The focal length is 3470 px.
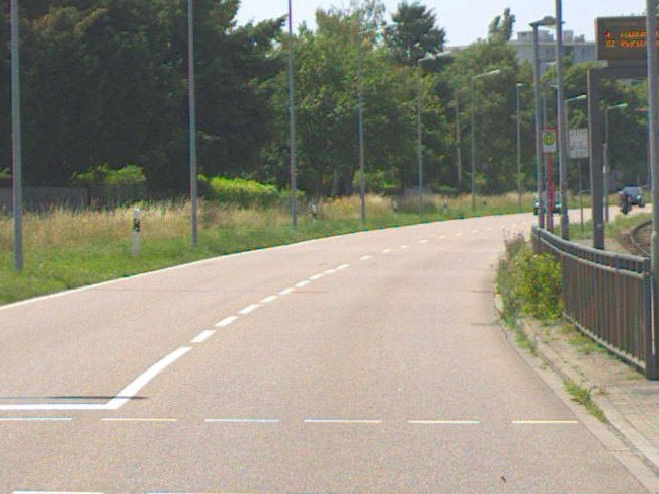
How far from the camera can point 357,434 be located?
2212cm

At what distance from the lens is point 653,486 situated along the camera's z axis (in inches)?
732

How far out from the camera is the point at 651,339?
29688 mm

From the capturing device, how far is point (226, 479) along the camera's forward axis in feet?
62.1

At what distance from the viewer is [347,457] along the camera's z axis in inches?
804

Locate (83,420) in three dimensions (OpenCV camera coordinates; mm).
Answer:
(-1644, 1156, 23207)

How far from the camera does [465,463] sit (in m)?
20.0

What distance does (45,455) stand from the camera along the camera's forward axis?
20.4 metres

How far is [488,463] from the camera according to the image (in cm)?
2005

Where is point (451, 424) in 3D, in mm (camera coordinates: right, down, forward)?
(824, 1180, 23242)

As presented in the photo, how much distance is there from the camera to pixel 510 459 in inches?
803

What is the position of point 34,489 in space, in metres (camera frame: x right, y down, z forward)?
(-1.53, 1.25, 18.00)
